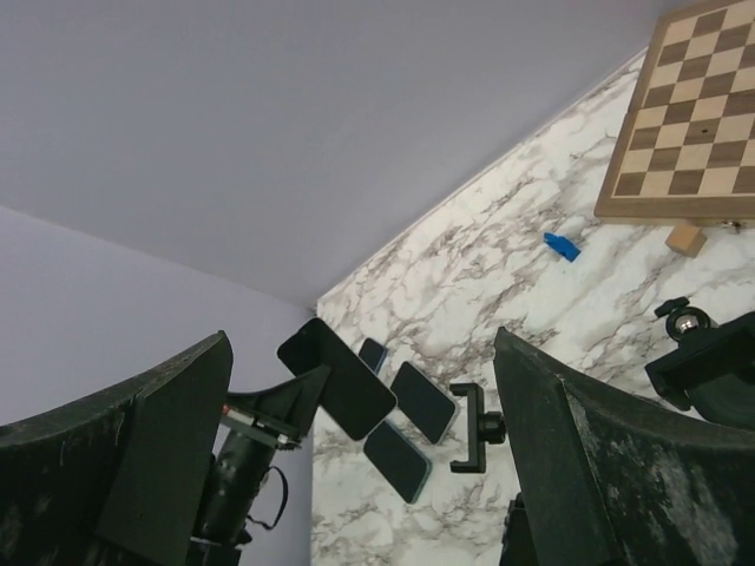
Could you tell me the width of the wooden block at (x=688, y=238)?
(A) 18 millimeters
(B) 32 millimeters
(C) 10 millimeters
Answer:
B
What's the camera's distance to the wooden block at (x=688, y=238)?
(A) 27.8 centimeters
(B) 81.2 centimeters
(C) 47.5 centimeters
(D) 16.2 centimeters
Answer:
C
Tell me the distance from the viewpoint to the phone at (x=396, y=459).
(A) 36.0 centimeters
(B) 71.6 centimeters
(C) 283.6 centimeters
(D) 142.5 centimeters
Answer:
B
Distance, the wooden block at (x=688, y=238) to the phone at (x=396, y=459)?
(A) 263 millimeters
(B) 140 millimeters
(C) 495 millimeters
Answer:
C
